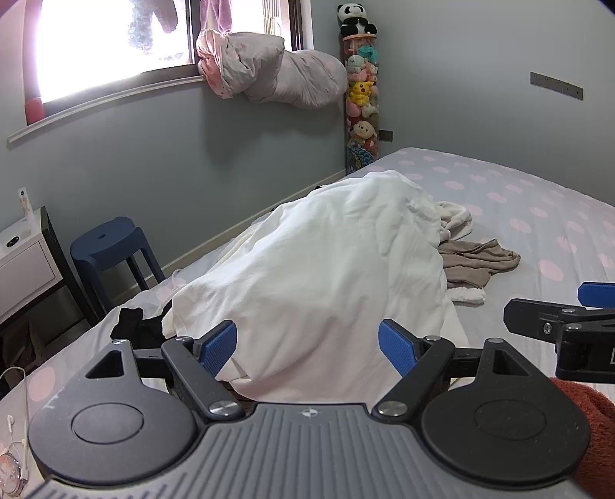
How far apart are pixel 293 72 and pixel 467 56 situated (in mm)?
1215

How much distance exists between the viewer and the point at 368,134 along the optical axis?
1632mm

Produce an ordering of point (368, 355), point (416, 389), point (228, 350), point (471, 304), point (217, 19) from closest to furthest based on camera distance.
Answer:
point (416, 389)
point (228, 350)
point (368, 355)
point (471, 304)
point (217, 19)

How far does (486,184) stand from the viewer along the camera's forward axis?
2.437ft

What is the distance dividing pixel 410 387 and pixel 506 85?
80.28 inches

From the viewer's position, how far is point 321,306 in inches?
11.08

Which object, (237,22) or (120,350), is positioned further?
(237,22)

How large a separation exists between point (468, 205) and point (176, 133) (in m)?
1.128

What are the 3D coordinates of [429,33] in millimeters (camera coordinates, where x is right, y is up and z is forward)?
(821, 1517, 1373)

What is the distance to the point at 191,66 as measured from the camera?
983 millimetres

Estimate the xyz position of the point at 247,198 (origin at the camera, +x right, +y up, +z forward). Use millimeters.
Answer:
(-313, 290, 1409)

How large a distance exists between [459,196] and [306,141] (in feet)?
3.498

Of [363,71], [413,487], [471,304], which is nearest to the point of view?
[413,487]

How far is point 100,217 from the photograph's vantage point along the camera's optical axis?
0.930 metres

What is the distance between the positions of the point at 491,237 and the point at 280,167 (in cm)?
119.7

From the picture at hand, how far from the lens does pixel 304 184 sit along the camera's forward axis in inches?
64.31

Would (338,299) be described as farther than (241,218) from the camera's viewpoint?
No

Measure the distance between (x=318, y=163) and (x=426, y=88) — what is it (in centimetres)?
97.1

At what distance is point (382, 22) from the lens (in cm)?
151.4

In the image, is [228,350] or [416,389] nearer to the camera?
[416,389]

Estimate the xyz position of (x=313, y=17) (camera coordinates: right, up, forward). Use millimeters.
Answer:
(23, 1345, 1191)

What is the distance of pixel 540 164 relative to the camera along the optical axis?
4.279 feet

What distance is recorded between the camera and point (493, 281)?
0.392 m
